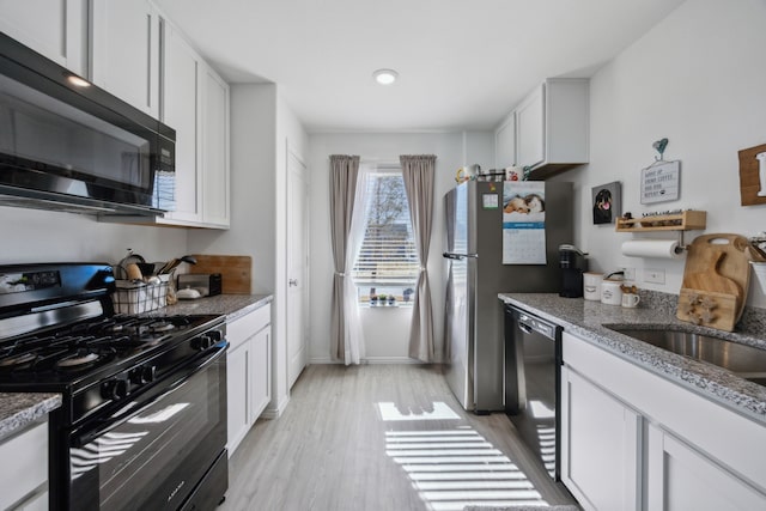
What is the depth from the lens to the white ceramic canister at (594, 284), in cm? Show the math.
Edge pixels: (593, 272), (593, 301)
Real span parallel to the image plane: about 18.4 cm
Span in the image = 301 - 272 = 29 px
Focal length: about 330 px
Depth = focal length * real span / span in the image = 330 * 18.4 / 29 = 209.4 cm
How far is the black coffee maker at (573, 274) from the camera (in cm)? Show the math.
Edge pixels: (572, 244), (572, 298)
Real span parallel to the image plane: about 36.1 cm
Span in the image = 298 - 244 = 54 px
Depth = focal length * real span / span in the image = 330 * 36.1 / 54 = 220.6 cm
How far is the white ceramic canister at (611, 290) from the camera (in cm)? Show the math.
Edge pixels: (611, 278), (611, 305)
Real span parallel to the image plane: about 15.4 cm
Span in the image = 305 - 278 = 27 px
Depth = focal length * real span / span in the image = 330 * 15.4 / 27 = 188.2 cm
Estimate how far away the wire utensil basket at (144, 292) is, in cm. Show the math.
Edge pixels: (112, 297), (168, 291)
Real span parallel to the image plane: about 28.3 cm
Span in the image = sqrt((168 - 112)^2 + (297 - 291)^2) = 56 px
Depth = focal length * real span / span in the image = 330 * 28.3 / 56 = 166.8 cm
